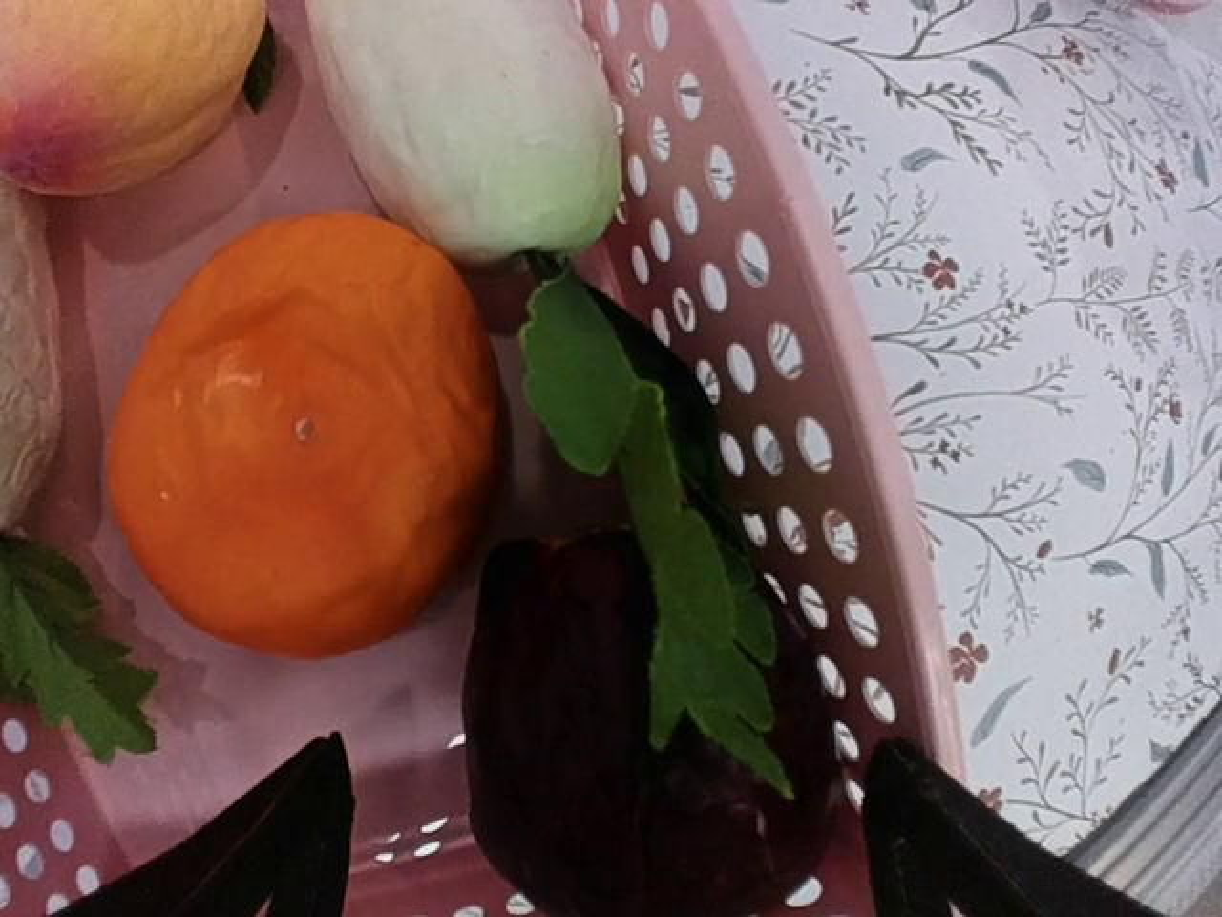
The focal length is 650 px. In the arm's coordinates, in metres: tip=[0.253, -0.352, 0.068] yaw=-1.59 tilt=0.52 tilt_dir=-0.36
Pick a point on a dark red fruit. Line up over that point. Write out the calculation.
Dark red fruit: pixel (604, 826)
Going straight down, the gripper lands at: (607, 780)
Gap right in the picture ≈ -0.002 m
Gap up in the picture ≈ -0.006 m
Picture right, in the arm's axes = (cos(yaw), sin(yaw)) = (cos(-1.59), sin(-1.59)) = (-0.019, -1.000)
Picture up, in the arm's axes = (-sin(yaw), cos(yaw)) = (1.000, -0.019)
Move = gap right × picture right + gap up × picture up = -0.002 × (-0.019, -1.000) + (-0.006) × (1.000, -0.019) = (-0.006, 0.002) m
Target = tip + move = (0.253, -0.352) + (-0.006, 0.002) = (0.247, -0.350) m
Distance to move = √((-0.006)² + 0.002²) = 0.006 m
Lined up already (within 0.02 m)? 0.006 < 0.02, so yes
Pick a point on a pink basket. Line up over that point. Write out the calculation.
Pink basket: pixel (718, 253)
Going straight down, the gripper lands at: (607, 780)
Gap right in the picture ≈ 0.019 m
Gap up in the picture ≈ 0.084 m
Picture right, in the arm's axes = (cos(yaw), sin(yaw)) = (cos(-1.59), sin(-1.59)) = (-0.019, -1.000)
Picture up, in the arm's axes = (-sin(yaw), cos(yaw)) = (1.000, -0.019)
Move = gap right × picture right + gap up × picture up = 0.019 × (-0.019, -1.000) + 0.084 × (1.000, -0.019) = (0.084, -0.021) m
Target = tip + move = (0.253, -0.352) + (0.084, -0.021) = (0.337, -0.373) m
Distance to move = √(0.084² + (-0.021)²) = 0.087 m
Lined up already (within 0.02 m)? 0.087 ≥ 0.02, so no
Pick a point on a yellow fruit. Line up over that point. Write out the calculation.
Yellow fruit: pixel (117, 86)
Going straight down, the gripper lands at: (607, 780)
Gap right in the picture ≈ -0.095 m
Gap up in the picture ≈ 0.123 m
Picture right, in the arm's axes = (cos(yaw), sin(yaw)) = (cos(-1.59), sin(-1.59)) = (-0.019, -1.000)
Picture up, in the arm's axes = (-sin(yaw), cos(yaw)) = (1.000, -0.019)
Move = gap right × picture right + gap up × picture up = -0.095 × (-0.019, -1.000) + 0.123 × (1.000, -0.019) = (0.125, 0.093) m
Target = tip + move = (0.253, -0.352) + (0.125, 0.093) = (0.378, -0.259) m
Distance to move = √(0.125² + 0.093²) = 0.156 m
Lined up already (within 0.02 m)? 0.156 ≥ 0.02, so no
